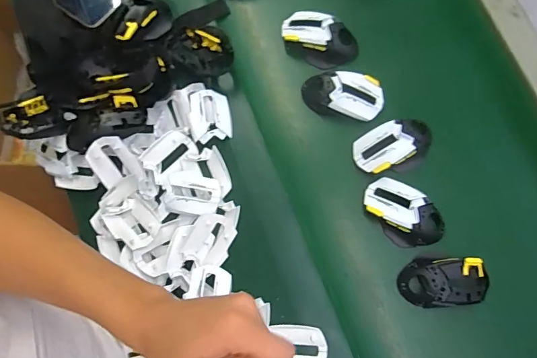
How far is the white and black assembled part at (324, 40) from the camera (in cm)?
63.4
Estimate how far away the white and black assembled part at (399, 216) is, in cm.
57.3
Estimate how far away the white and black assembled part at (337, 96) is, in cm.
61.1
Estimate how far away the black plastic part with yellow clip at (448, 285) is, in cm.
55.3
